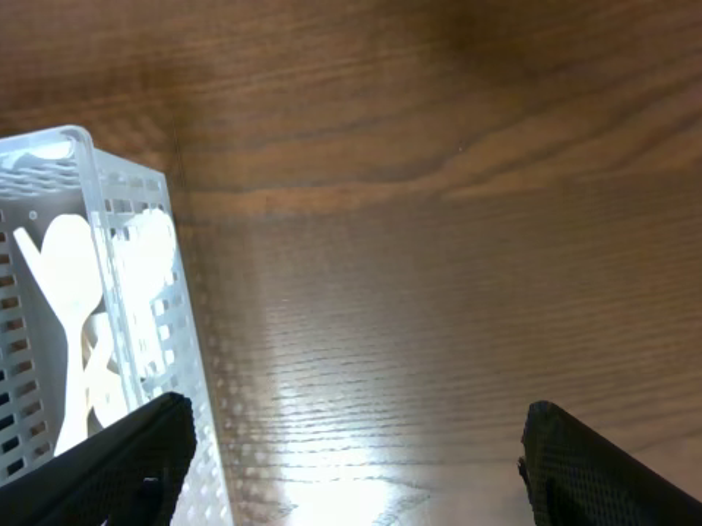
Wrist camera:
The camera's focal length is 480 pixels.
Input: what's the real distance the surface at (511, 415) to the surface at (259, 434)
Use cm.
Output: 15.5
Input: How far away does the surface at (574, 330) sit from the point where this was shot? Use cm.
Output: 27.6
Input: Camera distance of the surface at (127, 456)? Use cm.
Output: 7.2
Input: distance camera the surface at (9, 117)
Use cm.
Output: 29.2
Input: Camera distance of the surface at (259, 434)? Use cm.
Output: 29.8
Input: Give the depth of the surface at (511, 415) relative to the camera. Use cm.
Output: 28.3
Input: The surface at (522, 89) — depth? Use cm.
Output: 26.5
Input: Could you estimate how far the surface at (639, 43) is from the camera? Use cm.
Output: 25.8
